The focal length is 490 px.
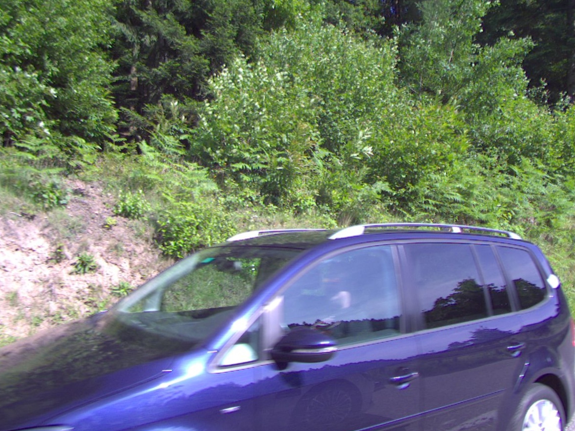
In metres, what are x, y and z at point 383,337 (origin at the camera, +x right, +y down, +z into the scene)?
(0.51, 0.63, 2.63)

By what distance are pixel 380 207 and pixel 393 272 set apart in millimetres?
6834

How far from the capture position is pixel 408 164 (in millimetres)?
11236

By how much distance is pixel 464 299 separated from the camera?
139 inches

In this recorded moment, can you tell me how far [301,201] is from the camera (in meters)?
9.63

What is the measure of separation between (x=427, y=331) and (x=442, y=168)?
31.2ft

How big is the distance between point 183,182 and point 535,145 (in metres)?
11.6

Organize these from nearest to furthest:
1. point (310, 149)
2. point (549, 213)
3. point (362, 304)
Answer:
point (362, 304)
point (310, 149)
point (549, 213)

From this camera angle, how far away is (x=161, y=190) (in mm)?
6964

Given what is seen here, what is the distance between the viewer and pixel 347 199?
1044cm

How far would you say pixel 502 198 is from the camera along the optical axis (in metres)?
12.1

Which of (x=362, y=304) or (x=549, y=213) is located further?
(x=549, y=213)

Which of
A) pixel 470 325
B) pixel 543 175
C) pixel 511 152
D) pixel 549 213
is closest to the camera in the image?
pixel 470 325

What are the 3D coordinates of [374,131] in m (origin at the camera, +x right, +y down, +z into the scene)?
(1.83, -1.70, 10.73)

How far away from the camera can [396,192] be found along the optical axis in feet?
37.2

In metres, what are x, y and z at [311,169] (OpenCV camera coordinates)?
(0.51, -0.95, 10.67)

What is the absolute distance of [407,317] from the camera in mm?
2769

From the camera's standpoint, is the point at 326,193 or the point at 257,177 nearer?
the point at 257,177

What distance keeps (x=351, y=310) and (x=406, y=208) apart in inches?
283

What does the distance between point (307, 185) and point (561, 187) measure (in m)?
8.66

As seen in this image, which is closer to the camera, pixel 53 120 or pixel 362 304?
pixel 362 304

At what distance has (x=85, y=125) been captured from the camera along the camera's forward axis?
38.9ft

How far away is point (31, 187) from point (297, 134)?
17.3 feet
